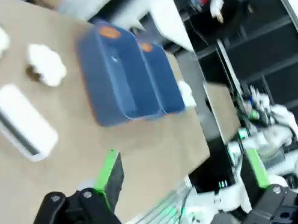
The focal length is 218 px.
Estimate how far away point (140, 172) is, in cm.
60.6
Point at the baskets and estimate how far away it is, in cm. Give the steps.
Location: (122, 82)
Opposite edges: (118, 26), (141, 119)
Span in pixels = √((141 - 118)² + (119 - 26)²) = 96 px
Physical span ≈ 29.5 cm
Distance from the camera = focal length × physical span / span in pixels = 218 × 29.5 / 96 = 67.0 cm
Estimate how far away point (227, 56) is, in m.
5.005
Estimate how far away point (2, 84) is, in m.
0.326
